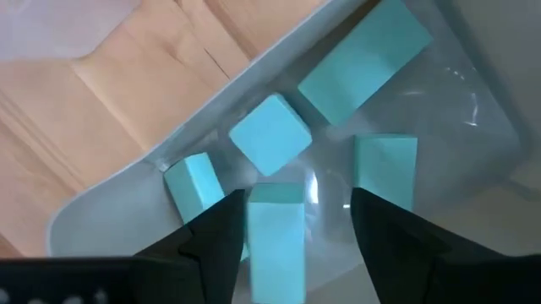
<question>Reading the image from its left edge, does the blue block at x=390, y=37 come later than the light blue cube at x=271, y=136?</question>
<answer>yes</answer>
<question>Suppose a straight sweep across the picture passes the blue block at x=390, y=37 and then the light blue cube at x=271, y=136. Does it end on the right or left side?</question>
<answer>left</answer>
